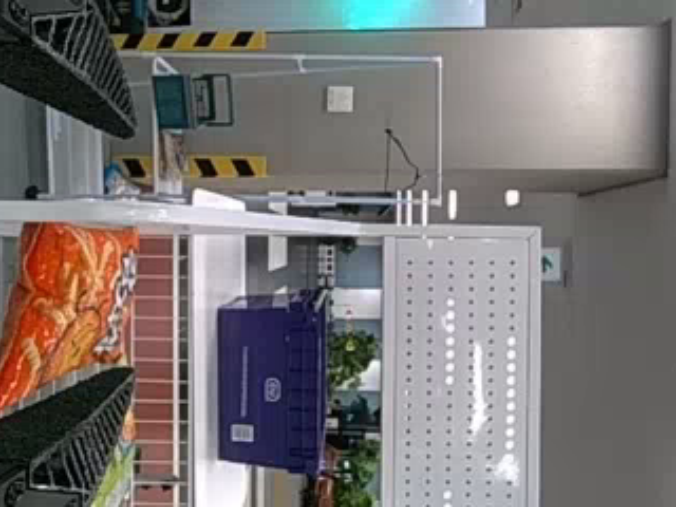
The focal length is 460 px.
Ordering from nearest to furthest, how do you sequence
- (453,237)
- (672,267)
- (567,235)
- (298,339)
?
(453,237), (298,339), (672,267), (567,235)

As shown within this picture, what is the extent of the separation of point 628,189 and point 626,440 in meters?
1.339

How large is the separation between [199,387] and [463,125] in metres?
1.700

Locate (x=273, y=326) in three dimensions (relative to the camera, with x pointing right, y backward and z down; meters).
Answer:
(-0.201, -1.414, 0.226)

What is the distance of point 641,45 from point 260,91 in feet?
5.975

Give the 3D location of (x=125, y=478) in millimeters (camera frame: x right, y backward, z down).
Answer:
(-247, -519, 262)

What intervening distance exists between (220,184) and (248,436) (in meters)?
1.497

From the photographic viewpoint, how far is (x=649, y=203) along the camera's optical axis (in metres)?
2.325

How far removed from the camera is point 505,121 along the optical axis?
2.220 meters

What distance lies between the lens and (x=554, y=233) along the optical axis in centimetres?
331.6

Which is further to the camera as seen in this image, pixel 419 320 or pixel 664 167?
pixel 664 167

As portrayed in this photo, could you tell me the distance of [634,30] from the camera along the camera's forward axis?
2199 millimetres

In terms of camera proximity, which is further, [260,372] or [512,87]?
[512,87]

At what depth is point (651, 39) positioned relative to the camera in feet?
7.206

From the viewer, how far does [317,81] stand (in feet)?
7.389

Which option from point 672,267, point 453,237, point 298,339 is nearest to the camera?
point 453,237

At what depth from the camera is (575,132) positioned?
2.206m

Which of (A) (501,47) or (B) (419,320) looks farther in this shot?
(A) (501,47)

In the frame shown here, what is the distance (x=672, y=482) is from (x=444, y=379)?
2272 mm

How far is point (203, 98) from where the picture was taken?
1.921 meters

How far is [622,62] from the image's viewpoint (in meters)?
2.196

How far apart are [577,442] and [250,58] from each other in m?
3.041

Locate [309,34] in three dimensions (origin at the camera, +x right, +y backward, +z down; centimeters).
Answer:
(-14.3, -226.1, -108.9)
